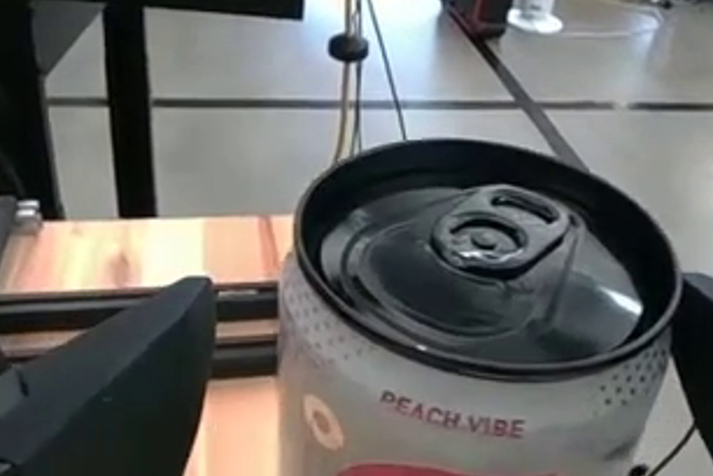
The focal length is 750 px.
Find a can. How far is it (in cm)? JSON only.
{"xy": [481, 274], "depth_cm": 10.3}
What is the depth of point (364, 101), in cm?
275.7
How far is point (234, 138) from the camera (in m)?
2.447
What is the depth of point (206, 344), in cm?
10.5
